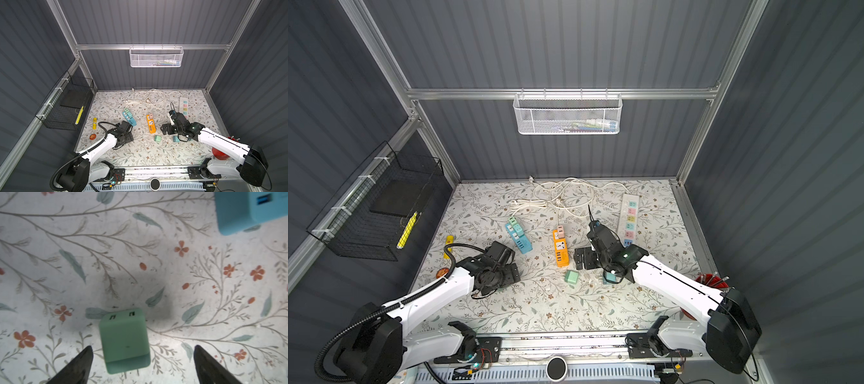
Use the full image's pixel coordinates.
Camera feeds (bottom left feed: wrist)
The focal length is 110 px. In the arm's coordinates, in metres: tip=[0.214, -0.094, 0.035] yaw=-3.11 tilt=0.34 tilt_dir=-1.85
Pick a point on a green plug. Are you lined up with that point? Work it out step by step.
Green plug: pixel (124, 340)
Where the gripper would land: (142, 352)
Offset right in the picture ~ -0.015 m
Offset up in the picture ~ 0.011 m
Picture right, in the arm's axes = (cos(yaw), sin(yaw)) = (cos(-3.11), sin(-3.11)) = (-1.000, -0.032)
Picture up, in the arm's axes = (-sin(yaw), cos(yaw)) = (0.032, -1.000)
Move = offset right * picture right + offset up * picture up = -0.015 * (-1.000, -0.032) + 0.011 * (0.032, -1.000) = (0.015, -0.011) m
Goal = tip + move = (0.214, -0.094) + (0.015, -0.011) = (0.229, -0.105) m
Distance to move = sqrt(0.015**2 + (-0.011)**2) = 0.019 m
Lined up (within 0.02 m)? 0.019 < 0.02, so yes
